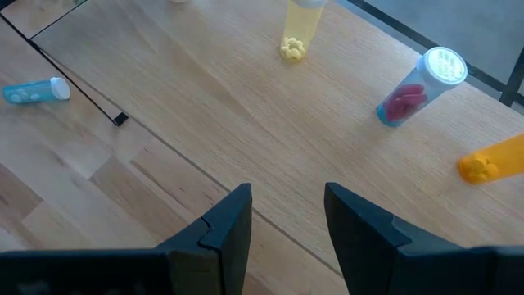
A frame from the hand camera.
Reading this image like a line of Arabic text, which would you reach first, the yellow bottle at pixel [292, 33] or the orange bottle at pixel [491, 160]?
the orange bottle
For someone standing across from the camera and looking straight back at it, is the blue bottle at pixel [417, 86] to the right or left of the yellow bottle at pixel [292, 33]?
left
